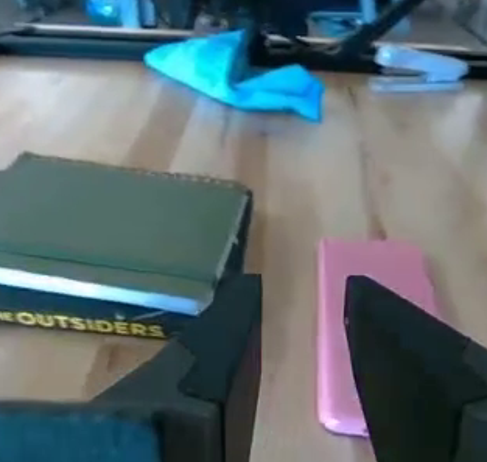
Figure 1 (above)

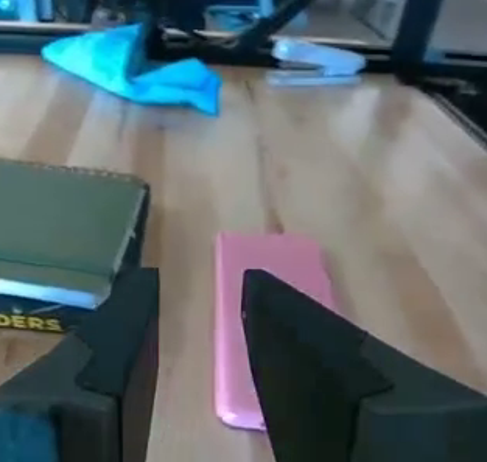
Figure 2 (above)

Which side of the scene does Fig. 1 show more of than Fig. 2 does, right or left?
left

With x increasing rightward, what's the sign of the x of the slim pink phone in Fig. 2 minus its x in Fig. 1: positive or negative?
negative

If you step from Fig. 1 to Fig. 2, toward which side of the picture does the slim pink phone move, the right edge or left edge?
left edge

